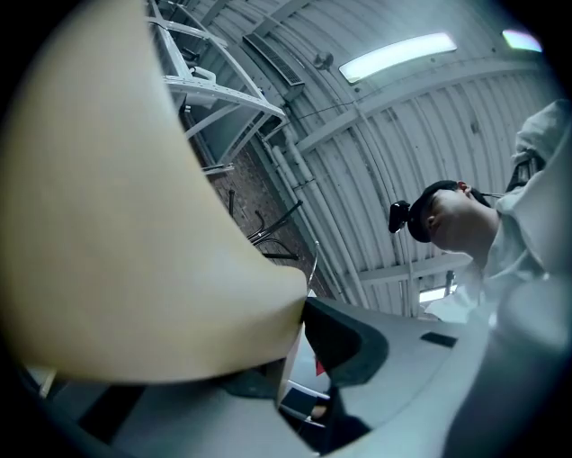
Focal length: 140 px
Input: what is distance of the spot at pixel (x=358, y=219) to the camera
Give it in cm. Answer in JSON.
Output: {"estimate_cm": 157.0}
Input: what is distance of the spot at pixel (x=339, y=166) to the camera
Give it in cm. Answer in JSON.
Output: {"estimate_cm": 144.0}
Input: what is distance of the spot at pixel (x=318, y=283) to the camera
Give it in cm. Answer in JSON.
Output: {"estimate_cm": 165.4}
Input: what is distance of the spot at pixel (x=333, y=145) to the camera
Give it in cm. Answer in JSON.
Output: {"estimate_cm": 137.3}
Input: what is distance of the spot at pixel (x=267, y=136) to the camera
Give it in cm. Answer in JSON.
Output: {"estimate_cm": 129.6}
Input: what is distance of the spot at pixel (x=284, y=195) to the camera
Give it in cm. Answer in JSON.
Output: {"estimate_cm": 159.9}
